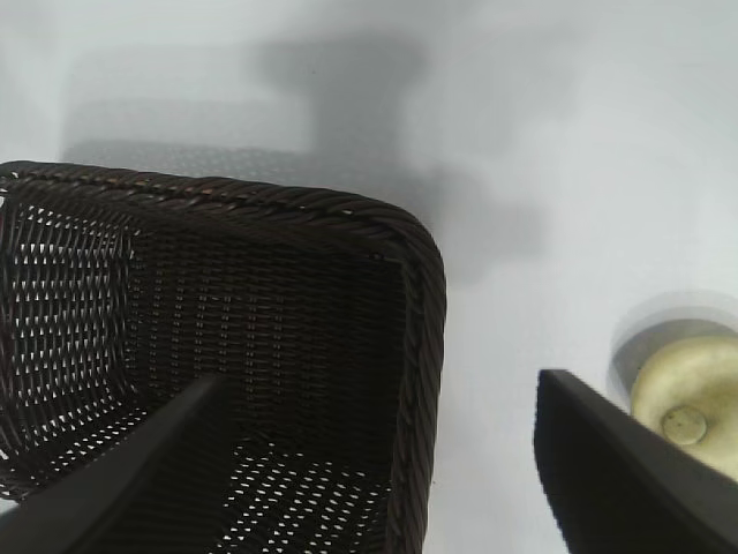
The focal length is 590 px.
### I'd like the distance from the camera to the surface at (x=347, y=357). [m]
0.335 m

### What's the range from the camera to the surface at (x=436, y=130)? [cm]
32.0 cm

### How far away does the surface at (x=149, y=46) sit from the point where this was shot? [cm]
39.7 cm

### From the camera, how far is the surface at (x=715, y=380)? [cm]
25.3 cm

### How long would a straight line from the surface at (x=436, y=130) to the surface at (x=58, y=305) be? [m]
0.259 m

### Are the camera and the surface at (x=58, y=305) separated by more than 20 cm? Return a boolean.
True

